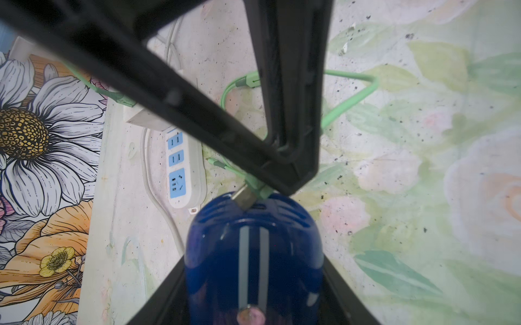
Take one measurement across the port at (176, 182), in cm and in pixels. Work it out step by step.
Physical span ~ 3.5 cm
Edge pixels: (176, 170), (178, 196)
Span in pixels = sqrt((178 - 176)**2 + (196 - 170)**2) = 26 px
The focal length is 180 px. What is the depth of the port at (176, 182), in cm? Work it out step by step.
Depth = focal length * physical span / span in pixels = 180 * 3.5 / 26 = 24.2 cm
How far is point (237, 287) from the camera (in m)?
0.06
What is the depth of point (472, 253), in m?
0.12
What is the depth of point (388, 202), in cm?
15.2
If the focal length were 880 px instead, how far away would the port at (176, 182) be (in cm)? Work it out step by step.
Depth = focal length * physical span / span in pixels = 880 * 3.5 / 26 = 118.5 cm
